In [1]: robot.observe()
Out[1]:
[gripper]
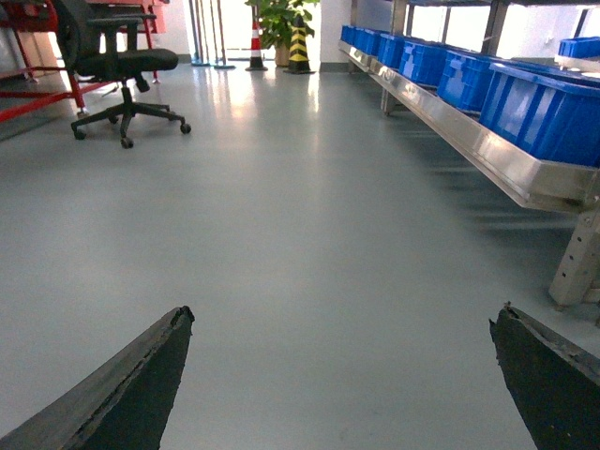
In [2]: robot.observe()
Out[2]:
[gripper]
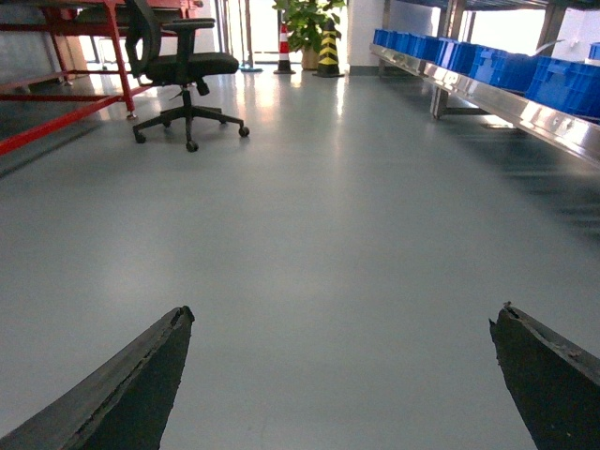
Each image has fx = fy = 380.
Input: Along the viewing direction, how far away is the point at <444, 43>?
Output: 222.7 cm
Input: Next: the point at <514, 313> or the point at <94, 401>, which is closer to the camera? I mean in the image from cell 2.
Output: The point at <94, 401>
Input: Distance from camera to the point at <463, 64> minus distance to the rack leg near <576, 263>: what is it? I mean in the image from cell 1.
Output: 39.7 cm
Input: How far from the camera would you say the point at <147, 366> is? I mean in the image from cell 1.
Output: 8.1 cm
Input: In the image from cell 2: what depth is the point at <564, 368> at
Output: 7.4 cm
